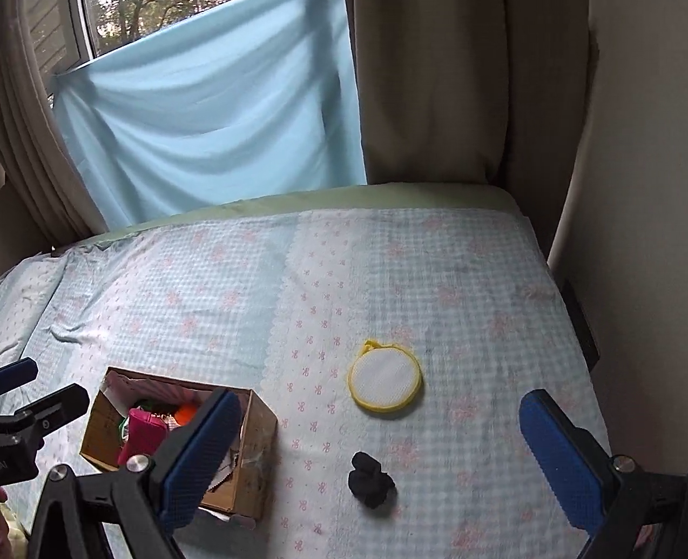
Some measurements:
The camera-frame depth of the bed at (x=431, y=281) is 60 cm.
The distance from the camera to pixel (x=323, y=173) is 111 cm.
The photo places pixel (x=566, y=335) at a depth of 46 cm.
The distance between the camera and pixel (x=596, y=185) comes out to 57 cm.
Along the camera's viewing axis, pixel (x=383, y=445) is 42 cm out.
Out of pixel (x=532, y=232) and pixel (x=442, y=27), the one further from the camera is pixel (x=532, y=232).
